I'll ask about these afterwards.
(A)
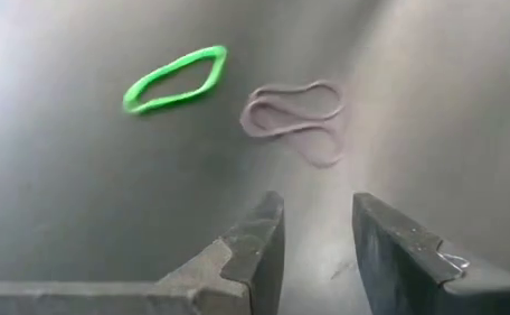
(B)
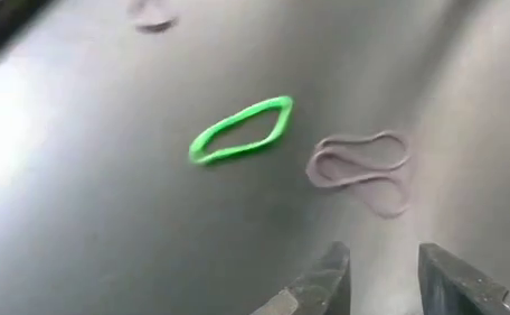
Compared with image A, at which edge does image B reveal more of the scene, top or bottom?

Top

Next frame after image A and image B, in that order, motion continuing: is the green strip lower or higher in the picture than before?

Lower

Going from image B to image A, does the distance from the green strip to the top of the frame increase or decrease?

Decrease

